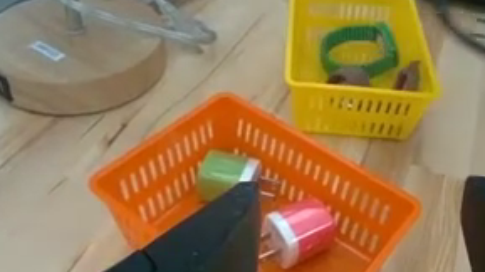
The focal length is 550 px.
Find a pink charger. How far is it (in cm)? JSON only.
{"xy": [299, 227], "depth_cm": 31.8}
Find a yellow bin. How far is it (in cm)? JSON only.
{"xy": [376, 111], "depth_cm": 40.8}
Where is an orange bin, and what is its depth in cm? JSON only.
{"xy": [145, 185], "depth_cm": 32.6}
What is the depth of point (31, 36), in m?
0.430
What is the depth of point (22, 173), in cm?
36.3
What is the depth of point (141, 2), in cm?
49.7
